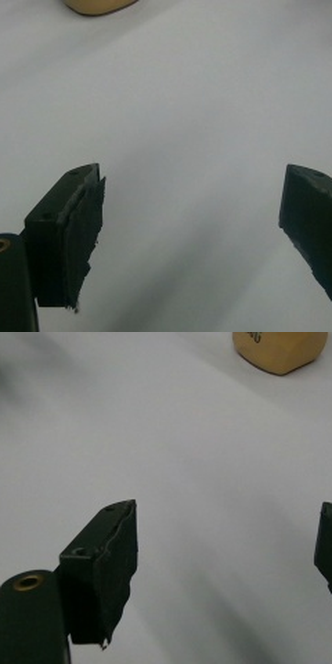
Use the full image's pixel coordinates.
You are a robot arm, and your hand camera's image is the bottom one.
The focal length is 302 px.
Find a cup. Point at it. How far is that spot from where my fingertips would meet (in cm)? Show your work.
Where the fingertips would meet: pixel (221, 515), depth ≈ 11.2 cm
Cup: pixel (280, 349), depth ≈ 24.2 cm
Forward = object depth - fingertip depth = 24.2 - 11.2 = 13.0 cm
Right of the fingertips ≈ 5.8 cm
Down from the fingertips ≈ -12.7 cm
Total distance = √(forward² + right² + down²) = √(13.0² + 5.8² + (-12.7)²) = 19.1 cm
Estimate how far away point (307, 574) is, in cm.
15.9
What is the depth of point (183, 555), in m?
0.17
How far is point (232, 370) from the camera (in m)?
0.27
